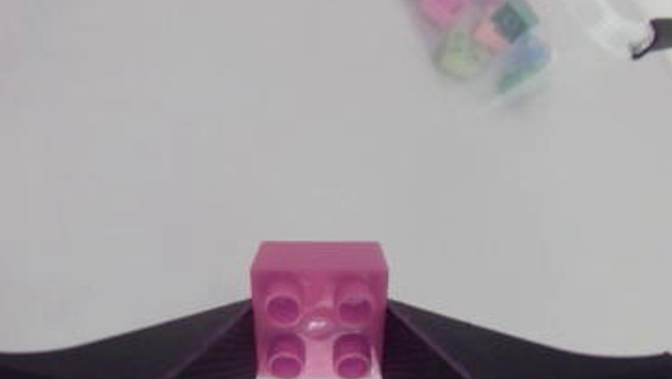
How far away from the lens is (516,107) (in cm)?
35.3

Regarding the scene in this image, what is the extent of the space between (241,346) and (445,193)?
254 millimetres

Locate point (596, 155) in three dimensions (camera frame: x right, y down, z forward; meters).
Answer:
(0.261, -0.035, 0.368)

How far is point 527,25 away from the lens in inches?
8.64

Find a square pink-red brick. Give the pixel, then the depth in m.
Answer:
[318,310], 0.096 m

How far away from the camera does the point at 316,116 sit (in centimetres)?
30.3

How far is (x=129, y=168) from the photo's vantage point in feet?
0.857

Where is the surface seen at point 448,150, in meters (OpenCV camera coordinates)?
(0.088, -0.031, 0.323)

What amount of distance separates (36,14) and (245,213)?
251 mm

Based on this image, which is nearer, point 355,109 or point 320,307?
point 320,307

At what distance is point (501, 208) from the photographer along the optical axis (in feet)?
1.059

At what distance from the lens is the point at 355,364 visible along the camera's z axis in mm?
95

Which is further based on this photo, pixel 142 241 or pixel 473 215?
pixel 473 215

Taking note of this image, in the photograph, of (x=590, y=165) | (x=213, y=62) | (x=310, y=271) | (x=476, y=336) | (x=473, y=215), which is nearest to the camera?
(x=476, y=336)

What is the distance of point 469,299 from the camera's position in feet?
0.976

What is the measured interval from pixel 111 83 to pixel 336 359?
0.268 m

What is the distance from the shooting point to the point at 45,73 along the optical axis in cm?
26.0

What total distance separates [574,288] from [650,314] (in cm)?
13.4
